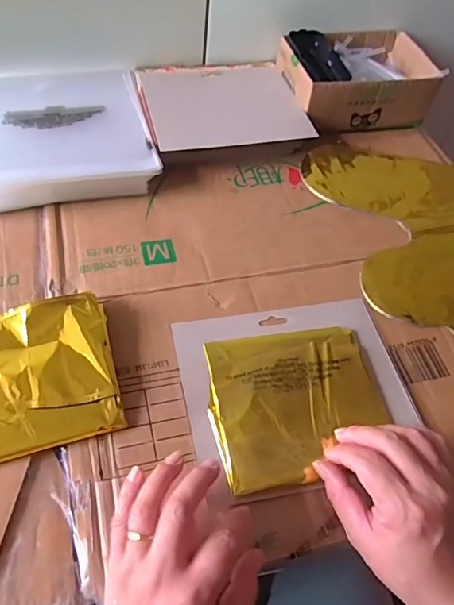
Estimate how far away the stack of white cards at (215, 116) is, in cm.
60.0
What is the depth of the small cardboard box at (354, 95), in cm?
62.3
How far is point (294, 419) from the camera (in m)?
0.389
